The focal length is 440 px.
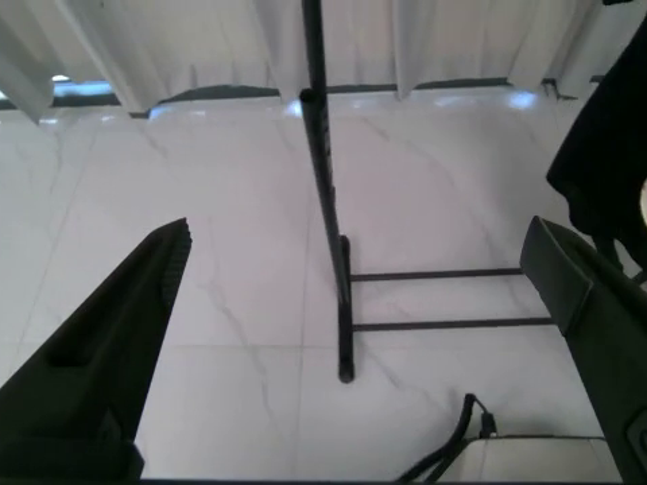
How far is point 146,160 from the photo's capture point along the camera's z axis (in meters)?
1.491

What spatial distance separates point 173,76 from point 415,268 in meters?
1.068

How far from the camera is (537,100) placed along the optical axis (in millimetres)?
1495

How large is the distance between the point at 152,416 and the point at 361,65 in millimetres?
1245

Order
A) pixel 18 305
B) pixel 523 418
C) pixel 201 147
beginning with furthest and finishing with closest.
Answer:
1. pixel 201 147
2. pixel 18 305
3. pixel 523 418

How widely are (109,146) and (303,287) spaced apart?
0.880 metres

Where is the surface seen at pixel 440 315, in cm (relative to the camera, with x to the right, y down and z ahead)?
(31.6, 19.9, 118.6)

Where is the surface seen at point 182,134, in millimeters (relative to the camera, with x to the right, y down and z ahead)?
(-491, -380, 1534)

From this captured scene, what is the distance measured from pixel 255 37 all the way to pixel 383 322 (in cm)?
97.0

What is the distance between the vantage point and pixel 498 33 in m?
1.378

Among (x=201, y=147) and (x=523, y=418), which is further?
(x=201, y=147)

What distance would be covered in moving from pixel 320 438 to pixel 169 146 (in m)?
1.067

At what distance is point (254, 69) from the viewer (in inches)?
59.07

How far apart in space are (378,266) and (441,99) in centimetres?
67.4

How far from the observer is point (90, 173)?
1480 millimetres

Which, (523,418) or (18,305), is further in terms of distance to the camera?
(18,305)

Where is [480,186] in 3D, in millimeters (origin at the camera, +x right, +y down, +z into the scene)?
(488, -173, 1359)

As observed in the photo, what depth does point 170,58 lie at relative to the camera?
1.484 meters

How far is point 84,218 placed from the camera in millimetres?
1400

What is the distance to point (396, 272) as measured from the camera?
1.246 m

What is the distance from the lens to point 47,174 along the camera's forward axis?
4.891 ft

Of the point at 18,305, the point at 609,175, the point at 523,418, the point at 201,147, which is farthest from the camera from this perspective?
the point at 201,147

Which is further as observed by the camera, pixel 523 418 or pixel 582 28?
pixel 582 28
